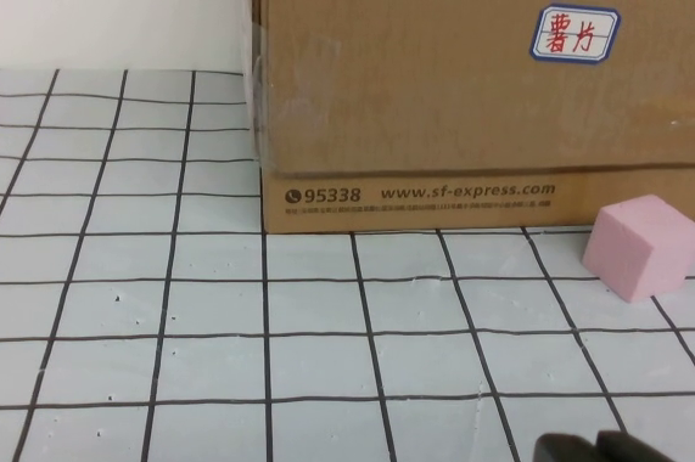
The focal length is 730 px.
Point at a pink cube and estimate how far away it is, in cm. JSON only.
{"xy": [642, 247], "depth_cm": 34.8}
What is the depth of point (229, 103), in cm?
51.7
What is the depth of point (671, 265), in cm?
35.6
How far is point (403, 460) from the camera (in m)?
0.287
